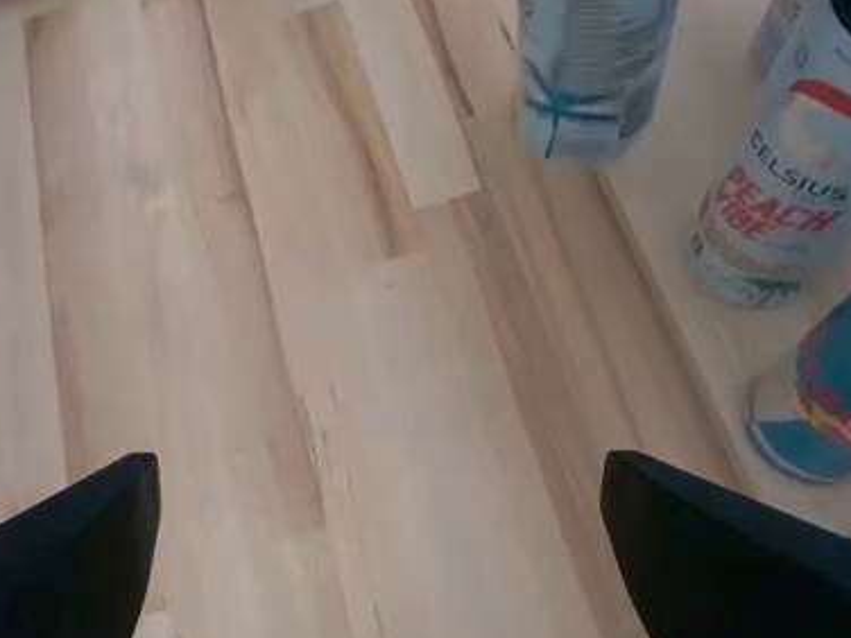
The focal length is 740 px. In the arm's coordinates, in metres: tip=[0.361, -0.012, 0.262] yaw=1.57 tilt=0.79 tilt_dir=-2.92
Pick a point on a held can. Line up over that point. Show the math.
Held can: pixel (596, 44)
Spot straight below the gripper: (465, 609)
Gap right in the picture ~ 0.068 m
Gap up in the picture ~ 0.186 m
Picture right, in the arm's axes = (cos(yaw), sin(yaw)) = (cos(1.57), sin(1.57)) = (0.001, 1.000)
Picture up, in the arm's axes = (-sin(yaw), cos(yaw)) = (-1.000, 0.001)
Move = gap right * picture right + gap up * picture up = 0.068 * (0.001, 1.000) + 0.186 * (-1.000, 0.001) = (-0.186, 0.068) m
New position = tip + move = (0.361, -0.012) + (-0.186, 0.068) = (0.175, 0.056) m
Distance to move = sqrt((-0.186)**2 + 0.068**2) = 0.198 m
Lined up to begin with (within 0.02 m)? 0.198 >= 0.02, so no
